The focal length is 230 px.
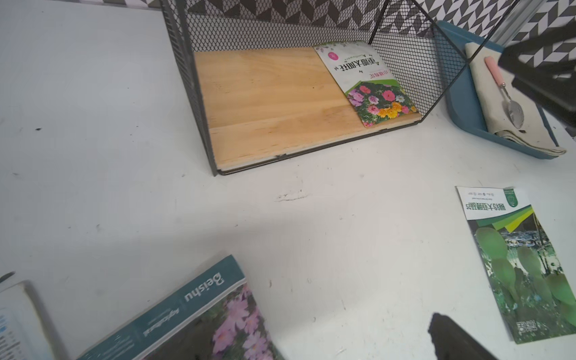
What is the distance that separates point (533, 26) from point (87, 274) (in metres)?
0.890

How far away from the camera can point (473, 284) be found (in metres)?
0.228

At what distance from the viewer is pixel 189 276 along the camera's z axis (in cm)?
18.5

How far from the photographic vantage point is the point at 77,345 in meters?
0.157

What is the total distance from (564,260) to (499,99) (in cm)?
27.1

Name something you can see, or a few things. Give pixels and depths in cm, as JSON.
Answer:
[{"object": "bag", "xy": [363, 80], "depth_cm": 33.3}]

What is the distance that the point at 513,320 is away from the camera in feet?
0.706

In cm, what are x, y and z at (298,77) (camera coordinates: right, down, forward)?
(1.7, -13.2, 31.9)

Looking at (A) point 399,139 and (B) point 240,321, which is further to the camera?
(A) point 399,139

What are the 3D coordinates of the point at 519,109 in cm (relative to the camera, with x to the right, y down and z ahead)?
(43.0, -12.5, 39.1)

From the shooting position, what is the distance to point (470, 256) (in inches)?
9.57

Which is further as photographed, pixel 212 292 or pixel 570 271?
pixel 570 271

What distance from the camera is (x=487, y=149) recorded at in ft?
1.117

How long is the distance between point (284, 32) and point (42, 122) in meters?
0.316

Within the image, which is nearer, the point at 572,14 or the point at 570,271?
the point at 570,271

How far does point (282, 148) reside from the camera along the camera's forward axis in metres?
0.254

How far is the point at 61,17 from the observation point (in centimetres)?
28.9

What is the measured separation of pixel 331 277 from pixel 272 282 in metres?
0.055
